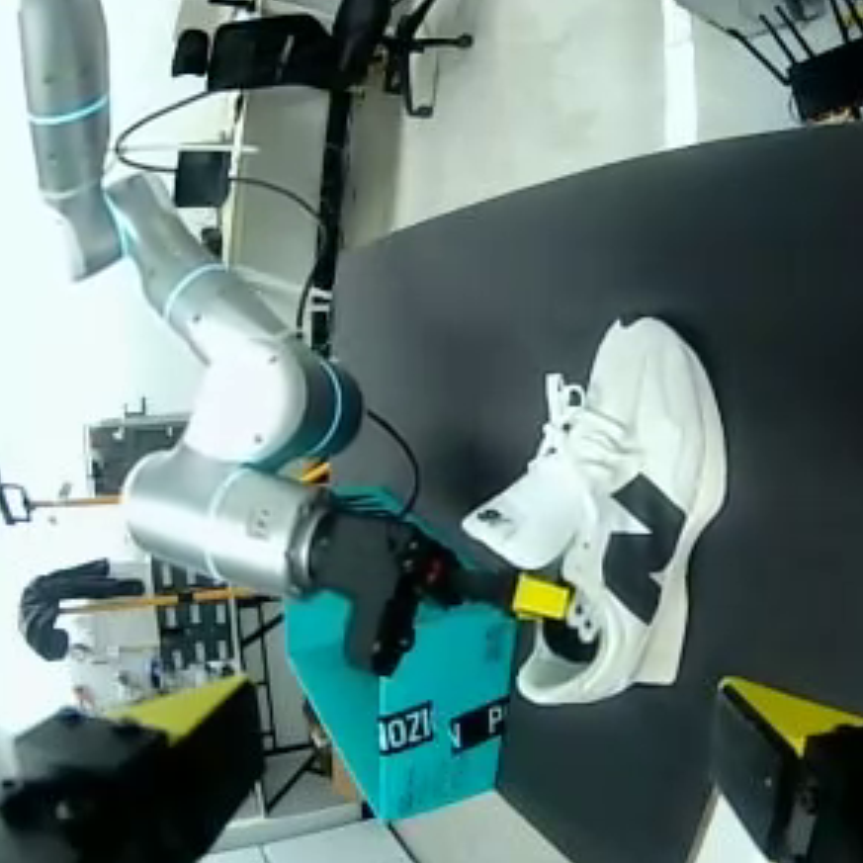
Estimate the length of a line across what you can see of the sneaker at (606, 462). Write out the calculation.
Physical size ≈ 28.5 cm
Edges: (543, 704), (644, 319)
Size in the image = √((644 - 543)² + (704 - 319)²) = 398 px
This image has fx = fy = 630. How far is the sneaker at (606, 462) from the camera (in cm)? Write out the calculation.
Depth = focal length × physical size / size in the image = 630 × 28.5 / 398 = 45.1 cm
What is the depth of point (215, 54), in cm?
202.0
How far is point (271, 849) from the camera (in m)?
2.91
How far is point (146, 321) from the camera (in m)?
2.84
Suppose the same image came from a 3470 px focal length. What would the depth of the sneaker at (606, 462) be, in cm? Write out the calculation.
Depth = focal length × physical size / size in the image = 3470 × 28.5 / 398 = 248.5 cm
